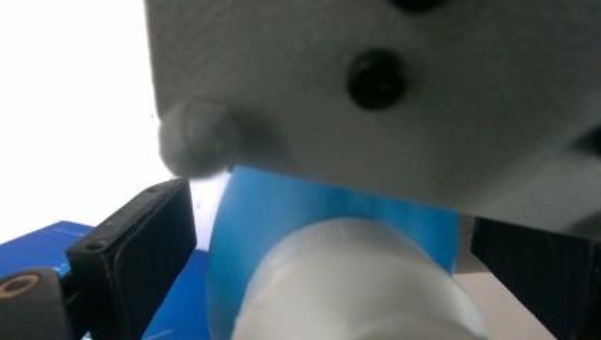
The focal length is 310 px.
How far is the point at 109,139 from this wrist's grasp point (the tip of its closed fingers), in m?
0.334

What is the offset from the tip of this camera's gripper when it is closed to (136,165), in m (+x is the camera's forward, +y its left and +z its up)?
(0.243, 0.201, 0.014)

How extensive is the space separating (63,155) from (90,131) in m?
0.045

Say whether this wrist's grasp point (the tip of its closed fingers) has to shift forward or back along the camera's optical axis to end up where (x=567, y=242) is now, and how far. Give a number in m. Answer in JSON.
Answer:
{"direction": "back", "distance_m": 0.036}

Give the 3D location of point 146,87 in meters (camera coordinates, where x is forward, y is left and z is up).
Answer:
(0.343, 0.173, 0.094)

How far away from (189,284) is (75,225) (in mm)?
172

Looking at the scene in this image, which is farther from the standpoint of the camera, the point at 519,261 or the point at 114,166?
the point at 114,166

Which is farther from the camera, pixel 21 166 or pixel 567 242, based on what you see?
pixel 21 166

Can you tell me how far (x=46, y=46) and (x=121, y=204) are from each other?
191 millimetres

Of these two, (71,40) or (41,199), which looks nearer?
(71,40)

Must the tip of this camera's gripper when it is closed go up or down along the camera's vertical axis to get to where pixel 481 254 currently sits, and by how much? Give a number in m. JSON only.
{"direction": "down", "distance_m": 0.023}

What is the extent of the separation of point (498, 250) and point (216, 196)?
308mm

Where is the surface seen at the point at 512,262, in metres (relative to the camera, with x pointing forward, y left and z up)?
(0.097, -0.067, -0.029)

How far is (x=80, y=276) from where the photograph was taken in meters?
0.075

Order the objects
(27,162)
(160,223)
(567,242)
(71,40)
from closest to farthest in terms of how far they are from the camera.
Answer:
(567,242), (160,223), (71,40), (27,162)

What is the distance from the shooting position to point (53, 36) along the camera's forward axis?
332 mm

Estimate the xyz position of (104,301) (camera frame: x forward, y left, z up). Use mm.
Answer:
(77, 50, -33)

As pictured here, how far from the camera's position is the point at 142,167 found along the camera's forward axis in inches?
14.08

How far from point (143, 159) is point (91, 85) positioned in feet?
0.323

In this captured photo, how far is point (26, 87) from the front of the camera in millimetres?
342

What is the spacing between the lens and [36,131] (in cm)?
35.1

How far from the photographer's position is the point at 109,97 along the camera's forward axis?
34.4cm

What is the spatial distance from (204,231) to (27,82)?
0.845 ft

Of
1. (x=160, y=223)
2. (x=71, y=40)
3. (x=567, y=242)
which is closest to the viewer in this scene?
(x=567, y=242)

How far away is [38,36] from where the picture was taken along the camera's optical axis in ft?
1.091

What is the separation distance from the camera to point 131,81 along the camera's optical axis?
341 millimetres

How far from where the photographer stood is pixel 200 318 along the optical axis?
262 mm
